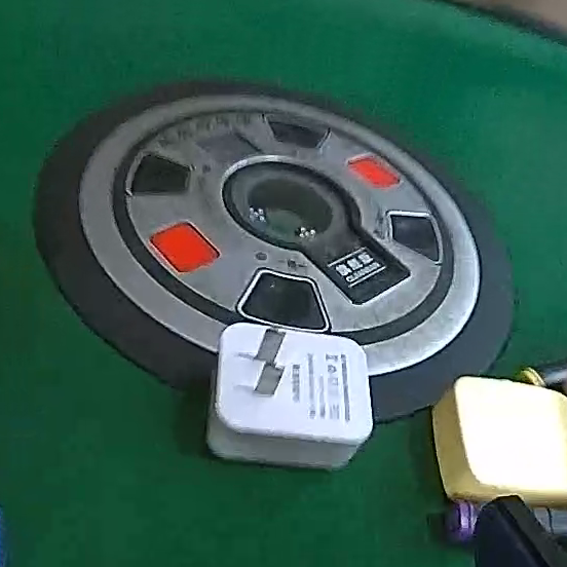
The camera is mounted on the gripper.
Find the counter and give the pixel.
Answer: (4, 77)
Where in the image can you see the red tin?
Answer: not in view
Where in the image can you see the yellow box?
Answer: (515, 442)
From where this photo was taken, how far away is the round grey hub at pixel (273, 231)? A rough figure will do. Don't use digits.
Answer: twenty-eight centimetres
